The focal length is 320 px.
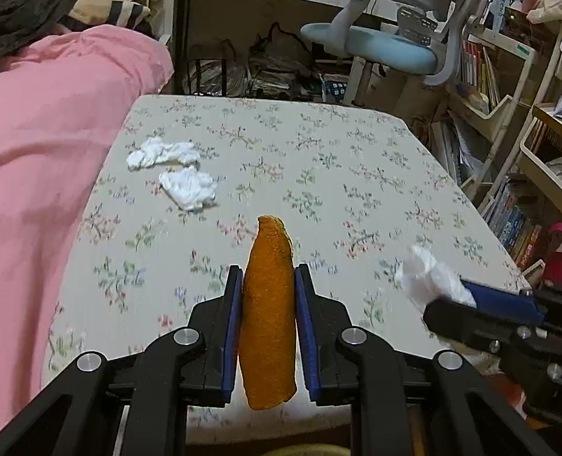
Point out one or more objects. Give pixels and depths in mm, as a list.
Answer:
- blue swivel chair (402, 24): 670 mm
- orange peel (268, 319): 100 mm
- floral bed sheet (319, 180): 399 mm

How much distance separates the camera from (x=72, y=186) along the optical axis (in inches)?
11.22

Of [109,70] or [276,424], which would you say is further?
[109,70]

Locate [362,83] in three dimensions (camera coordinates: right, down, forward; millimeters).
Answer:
(276, -469, 954)

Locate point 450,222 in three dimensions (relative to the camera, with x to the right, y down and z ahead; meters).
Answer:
(0.224, -0.003, 0.381)

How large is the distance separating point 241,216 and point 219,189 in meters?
0.048

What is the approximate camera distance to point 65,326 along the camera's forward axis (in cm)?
19.2

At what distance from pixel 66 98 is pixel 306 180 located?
1.183 ft

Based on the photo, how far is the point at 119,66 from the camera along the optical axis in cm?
51.4

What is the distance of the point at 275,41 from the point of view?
60.12 inches

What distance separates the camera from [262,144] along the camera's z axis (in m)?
0.438

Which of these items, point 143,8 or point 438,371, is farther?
point 143,8

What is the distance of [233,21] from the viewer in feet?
4.837

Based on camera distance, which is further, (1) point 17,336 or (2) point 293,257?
(2) point 293,257

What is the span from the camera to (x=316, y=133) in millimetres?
491

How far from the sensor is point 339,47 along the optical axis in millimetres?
730

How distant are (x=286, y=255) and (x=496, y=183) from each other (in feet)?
3.240

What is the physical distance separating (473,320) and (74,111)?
0.481m
